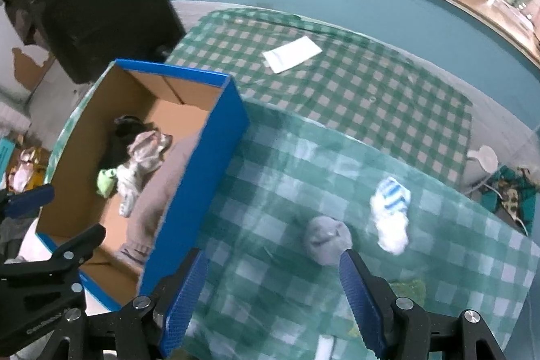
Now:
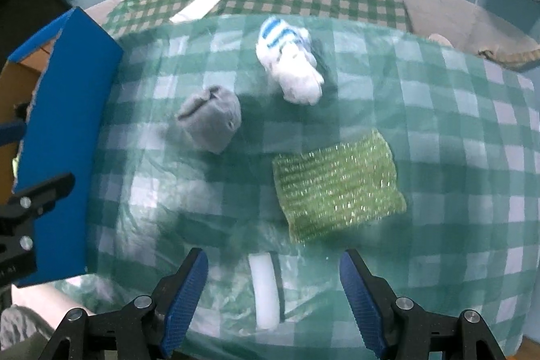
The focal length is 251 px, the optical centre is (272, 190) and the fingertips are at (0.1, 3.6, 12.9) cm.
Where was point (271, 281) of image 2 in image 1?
[327, 353]
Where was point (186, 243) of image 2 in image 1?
[278, 316]
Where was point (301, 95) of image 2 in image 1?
[390, 248]
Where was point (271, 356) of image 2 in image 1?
out of view
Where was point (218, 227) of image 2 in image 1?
[305, 313]
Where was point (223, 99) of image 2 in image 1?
[343, 237]
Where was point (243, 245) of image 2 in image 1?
[317, 327]
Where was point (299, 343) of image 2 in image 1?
out of view
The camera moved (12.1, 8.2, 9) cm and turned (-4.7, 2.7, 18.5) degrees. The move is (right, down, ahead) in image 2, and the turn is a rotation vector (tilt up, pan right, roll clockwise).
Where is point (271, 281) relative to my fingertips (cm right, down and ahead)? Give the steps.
Same point in image 1: (327, 353)
Lens distortion: too large to triangulate
Estimated depth: about 20.3 cm
Right of the camera: about -0.1 cm
Down from the camera: about 7.7 cm
Offset = (right, down, depth) - fingertips = (-0.1, 7.7, 20.3) - (0.1, 3.6, 12.9) = (-0.2, 4.1, 7.4) cm
Between the fingers? no
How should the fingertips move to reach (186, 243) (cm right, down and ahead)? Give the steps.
Same point in image 1: (278, 316)
Lens distortion: too large to triangulate
Estimated depth: about 22.4 cm
Right of the camera: about -8.2 cm
Down from the camera: about 5.1 cm
Offset = (right, down, depth) - fingertips = (-8.2, 5.1, 22.4) - (0.1, 3.6, 12.9) = (-8.3, 1.5, 9.5) cm
Between the fingers? no
